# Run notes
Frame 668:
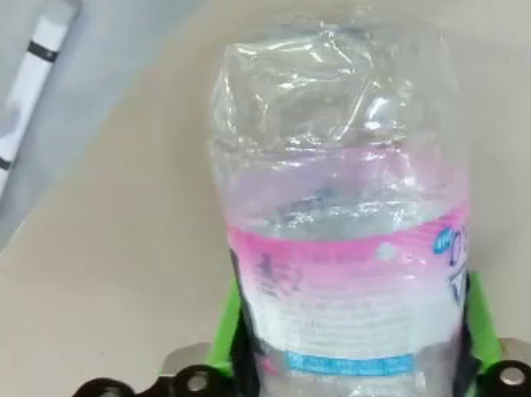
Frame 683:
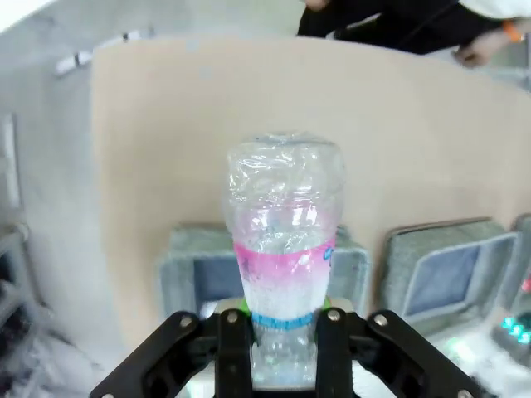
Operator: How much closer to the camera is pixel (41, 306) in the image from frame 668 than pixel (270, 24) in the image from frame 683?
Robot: 94.9 cm
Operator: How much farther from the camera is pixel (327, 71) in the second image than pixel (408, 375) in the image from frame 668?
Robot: 26.3 cm
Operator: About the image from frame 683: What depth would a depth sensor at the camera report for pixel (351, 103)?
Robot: approximately 40.1 cm
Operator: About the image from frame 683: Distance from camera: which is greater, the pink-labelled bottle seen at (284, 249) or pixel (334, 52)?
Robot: pixel (334, 52)
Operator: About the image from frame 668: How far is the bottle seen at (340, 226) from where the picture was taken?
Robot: approximately 10.7 cm
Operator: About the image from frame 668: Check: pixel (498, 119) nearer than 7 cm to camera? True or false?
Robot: false
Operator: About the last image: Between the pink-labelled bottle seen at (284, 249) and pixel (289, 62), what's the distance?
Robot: approximately 34.9 cm
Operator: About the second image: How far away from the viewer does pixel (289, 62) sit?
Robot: approximately 37.4 cm
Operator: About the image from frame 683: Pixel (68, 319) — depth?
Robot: approximately 136.5 cm
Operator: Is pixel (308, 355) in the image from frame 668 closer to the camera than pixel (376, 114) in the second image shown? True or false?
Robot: true
